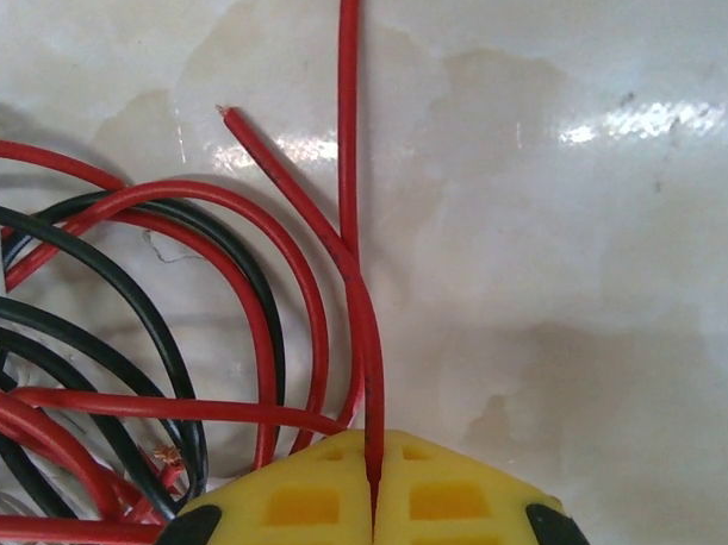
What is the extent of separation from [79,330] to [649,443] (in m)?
0.113

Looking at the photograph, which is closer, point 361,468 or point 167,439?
point 361,468

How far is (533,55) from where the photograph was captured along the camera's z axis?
7.4cm

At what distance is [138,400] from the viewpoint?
0.261ft

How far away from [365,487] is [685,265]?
0.211ft

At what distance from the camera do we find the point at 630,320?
3.28 inches

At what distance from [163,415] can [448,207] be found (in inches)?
2.41

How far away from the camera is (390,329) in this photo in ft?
0.308

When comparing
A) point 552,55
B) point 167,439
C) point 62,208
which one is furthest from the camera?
point 167,439

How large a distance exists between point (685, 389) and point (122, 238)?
11.6cm

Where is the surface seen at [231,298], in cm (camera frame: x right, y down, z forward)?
(-2.8, 0.5, 9.9)

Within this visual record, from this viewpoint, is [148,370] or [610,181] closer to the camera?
[610,181]

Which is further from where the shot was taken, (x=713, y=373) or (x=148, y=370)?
(x=148, y=370)

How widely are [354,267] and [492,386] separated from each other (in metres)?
0.037

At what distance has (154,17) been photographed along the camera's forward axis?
3.30 inches

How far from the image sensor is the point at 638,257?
80mm

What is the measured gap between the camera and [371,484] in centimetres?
7.1

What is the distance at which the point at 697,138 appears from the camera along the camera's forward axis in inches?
2.85

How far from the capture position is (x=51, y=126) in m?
0.095

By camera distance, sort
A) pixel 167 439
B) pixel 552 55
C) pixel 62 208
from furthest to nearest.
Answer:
pixel 167 439
pixel 62 208
pixel 552 55

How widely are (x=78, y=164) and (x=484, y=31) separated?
8.0 centimetres

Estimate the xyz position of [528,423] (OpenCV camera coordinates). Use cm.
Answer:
(3.3, 3.1, 9.4)

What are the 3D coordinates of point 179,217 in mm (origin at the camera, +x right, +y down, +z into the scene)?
(-37, -11, 93)
